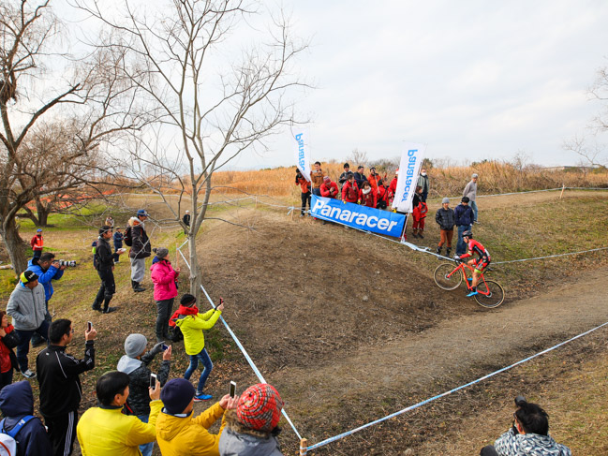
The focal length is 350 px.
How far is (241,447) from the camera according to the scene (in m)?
2.39

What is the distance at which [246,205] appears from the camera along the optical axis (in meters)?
17.8

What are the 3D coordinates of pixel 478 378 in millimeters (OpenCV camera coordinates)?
(3028, 2631, 6297)

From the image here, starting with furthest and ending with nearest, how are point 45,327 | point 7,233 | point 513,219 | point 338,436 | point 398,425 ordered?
point 513,219 → point 7,233 → point 45,327 → point 398,425 → point 338,436

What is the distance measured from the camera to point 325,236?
41.1 feet

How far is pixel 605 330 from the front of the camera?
7833 millimetres

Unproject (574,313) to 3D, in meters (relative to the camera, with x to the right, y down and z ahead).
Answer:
(6.79, 2.14, 9.18)

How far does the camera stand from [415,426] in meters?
4.97

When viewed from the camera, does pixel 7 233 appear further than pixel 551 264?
No

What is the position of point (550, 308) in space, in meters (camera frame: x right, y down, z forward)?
(6.58, 2.16, 9.75)

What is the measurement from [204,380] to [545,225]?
16.8m

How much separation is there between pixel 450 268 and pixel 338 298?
3.92 m

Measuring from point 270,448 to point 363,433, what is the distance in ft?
9.32

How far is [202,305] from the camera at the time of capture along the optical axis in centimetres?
821

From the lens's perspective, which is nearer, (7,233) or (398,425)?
(398,425)

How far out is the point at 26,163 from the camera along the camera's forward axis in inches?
316

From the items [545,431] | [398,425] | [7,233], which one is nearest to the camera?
[545,431]

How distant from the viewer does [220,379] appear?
635cm

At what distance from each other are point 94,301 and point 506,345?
9339 mm

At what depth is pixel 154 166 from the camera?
20.8 feet

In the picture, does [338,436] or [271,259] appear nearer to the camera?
[338,436]

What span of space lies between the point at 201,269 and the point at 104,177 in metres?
3.40

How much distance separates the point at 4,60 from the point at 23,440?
944 centimetres
